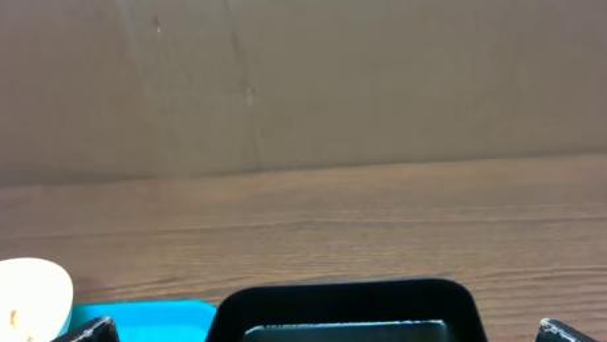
What is the depth value of the surface at (276, 142)? Reply in plain English. Answer: About 63.8 cm from the camera.
What is the depth value of the surface at (64, 159)? Reply in plain English. Answer: I'd estimate 70.4 cm.
The surface at (276, 142) to the surface at (149, 187), how far? Reply in plain English. Answer: The distance is about 20.5 cm.
Which of the surface at (176, 186) and the surface at (381, 56) is at the greater distance from the camera? Reply in plain English. Answer: The farther one is the surface at (176, 186).
